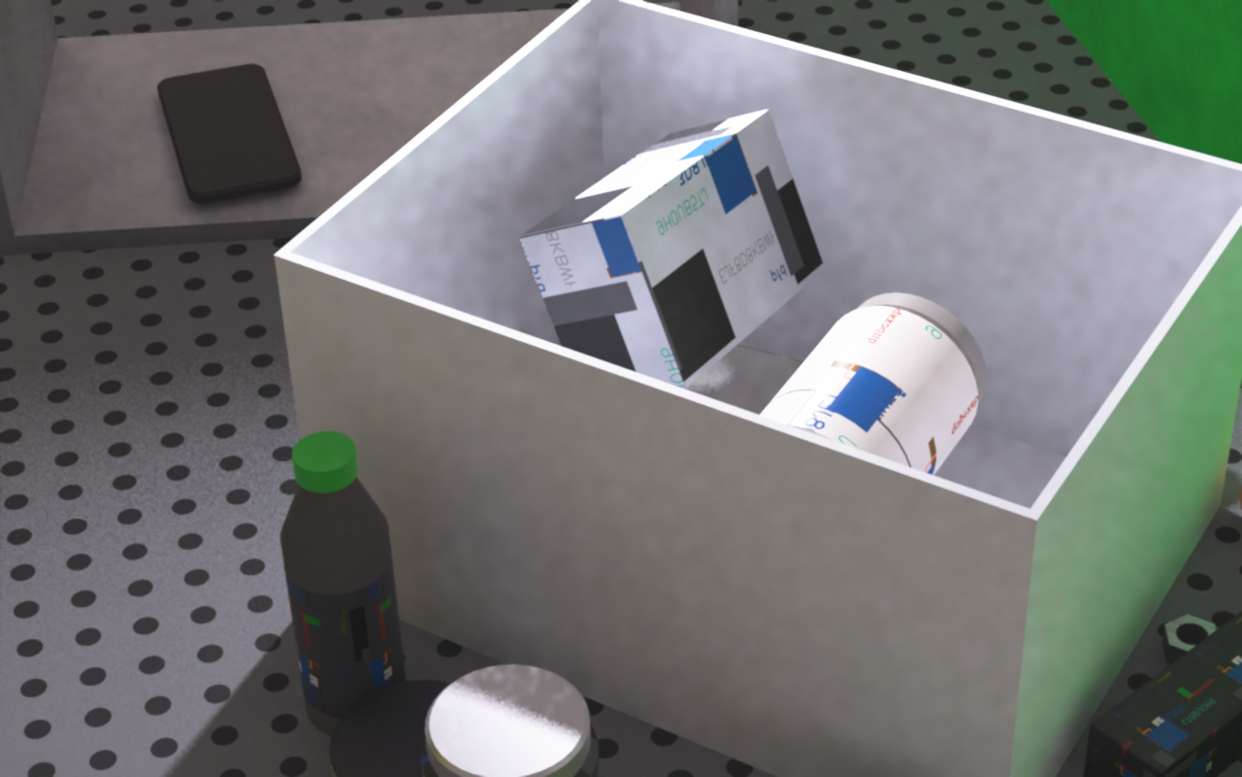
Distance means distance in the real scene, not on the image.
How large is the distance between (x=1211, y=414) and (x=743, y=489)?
29.7cm

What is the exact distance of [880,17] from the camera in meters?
1.788

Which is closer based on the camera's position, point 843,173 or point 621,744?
point 621,744

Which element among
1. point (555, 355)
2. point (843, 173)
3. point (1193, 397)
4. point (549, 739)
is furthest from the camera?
point (843, 173)

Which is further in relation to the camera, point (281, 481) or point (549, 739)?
point (281, 481)

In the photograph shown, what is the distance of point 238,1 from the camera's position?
1.832 m

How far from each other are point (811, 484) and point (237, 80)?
2.488 ft

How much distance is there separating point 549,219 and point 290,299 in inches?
5.66

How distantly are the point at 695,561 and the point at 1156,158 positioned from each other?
32.6cm

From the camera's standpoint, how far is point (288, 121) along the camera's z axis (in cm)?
166.8

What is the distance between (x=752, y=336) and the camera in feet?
4.804

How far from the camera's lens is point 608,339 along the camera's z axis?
1234 mm

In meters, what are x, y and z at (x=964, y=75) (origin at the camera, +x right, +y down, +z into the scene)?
(0.243, -0.222, 1.722)

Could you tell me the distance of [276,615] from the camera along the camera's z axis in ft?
4.281

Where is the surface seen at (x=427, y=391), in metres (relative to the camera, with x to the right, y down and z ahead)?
(-0.094, 0.002, 1.182)

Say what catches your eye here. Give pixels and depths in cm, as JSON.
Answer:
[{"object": "bottle", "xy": [339, 582], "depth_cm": 116.5}, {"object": "phone", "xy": [228, 133], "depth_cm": 164.3}]

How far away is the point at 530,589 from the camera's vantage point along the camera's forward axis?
122.5cm

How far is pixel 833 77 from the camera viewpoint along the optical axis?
4.344ft
